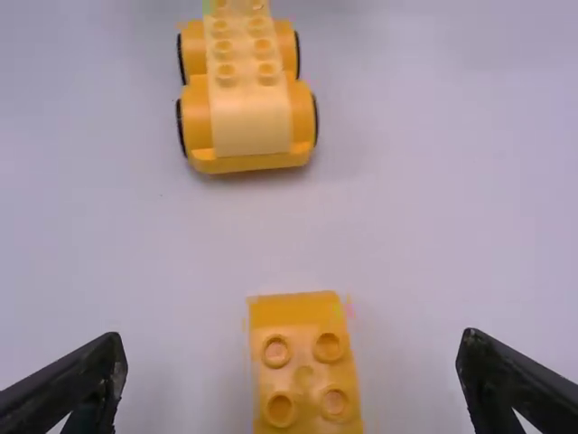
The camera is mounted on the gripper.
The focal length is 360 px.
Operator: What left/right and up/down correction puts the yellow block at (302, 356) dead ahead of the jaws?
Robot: right: 3 mm, down: 9 mm
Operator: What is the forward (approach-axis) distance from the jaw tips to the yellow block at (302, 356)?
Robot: 6 mm
